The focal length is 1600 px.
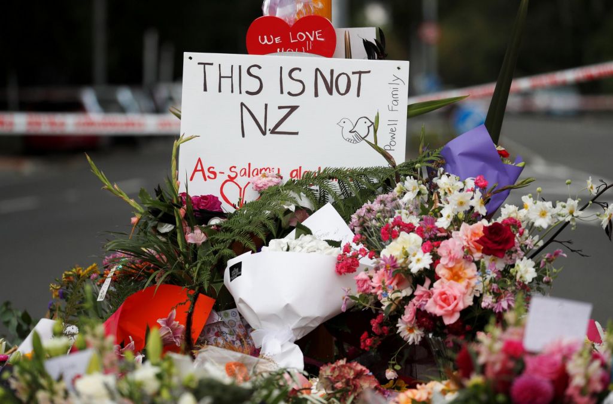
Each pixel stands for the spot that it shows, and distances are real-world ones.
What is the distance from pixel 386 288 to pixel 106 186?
1339mm

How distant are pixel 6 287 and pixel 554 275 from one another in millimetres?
9883

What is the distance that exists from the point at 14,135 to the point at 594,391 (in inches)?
1555

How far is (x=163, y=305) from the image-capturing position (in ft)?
15.9

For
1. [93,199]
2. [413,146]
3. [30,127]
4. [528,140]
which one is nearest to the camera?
[93,199]

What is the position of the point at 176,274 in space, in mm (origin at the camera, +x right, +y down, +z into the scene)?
(-400, 223, 4941)

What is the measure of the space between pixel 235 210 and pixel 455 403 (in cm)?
233

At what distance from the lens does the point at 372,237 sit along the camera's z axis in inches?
180

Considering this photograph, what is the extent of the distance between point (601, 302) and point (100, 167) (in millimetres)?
24912

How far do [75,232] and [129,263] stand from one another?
14.0 metres

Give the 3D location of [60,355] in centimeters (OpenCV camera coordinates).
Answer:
(-48, 30, 316)

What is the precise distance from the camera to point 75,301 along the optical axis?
5.23 meters

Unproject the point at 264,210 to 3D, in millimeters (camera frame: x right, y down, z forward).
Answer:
(-130, 27, 5016)

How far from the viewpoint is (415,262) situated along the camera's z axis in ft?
13.2

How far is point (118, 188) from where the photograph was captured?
525 centimetres

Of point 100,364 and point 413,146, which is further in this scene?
point 413,146

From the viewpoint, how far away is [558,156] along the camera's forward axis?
35.8m

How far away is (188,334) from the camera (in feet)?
15.1

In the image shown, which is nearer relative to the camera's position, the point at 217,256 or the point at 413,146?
the point at 217,256

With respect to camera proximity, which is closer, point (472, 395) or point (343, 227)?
point (472, 395)

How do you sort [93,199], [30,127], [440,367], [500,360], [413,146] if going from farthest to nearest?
[413,146] > [30,127] > [93,199] > [440,367] > [500,360]

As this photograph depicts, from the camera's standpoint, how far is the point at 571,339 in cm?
291

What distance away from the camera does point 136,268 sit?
5078 mm
